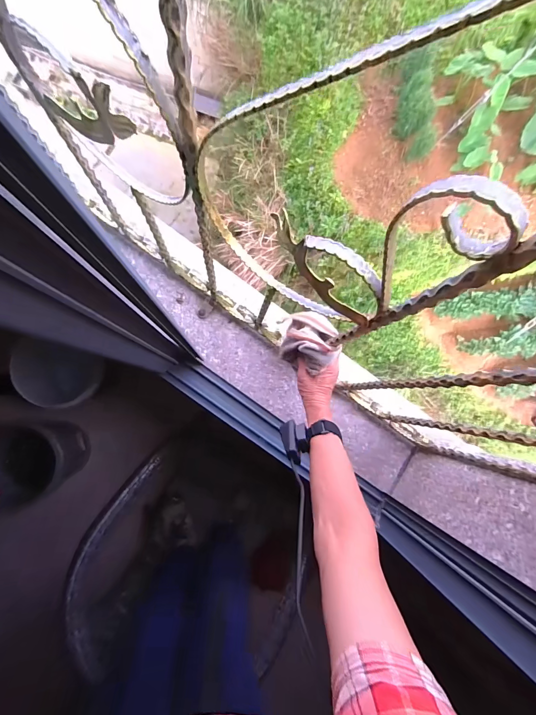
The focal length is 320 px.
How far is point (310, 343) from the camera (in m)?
0.539
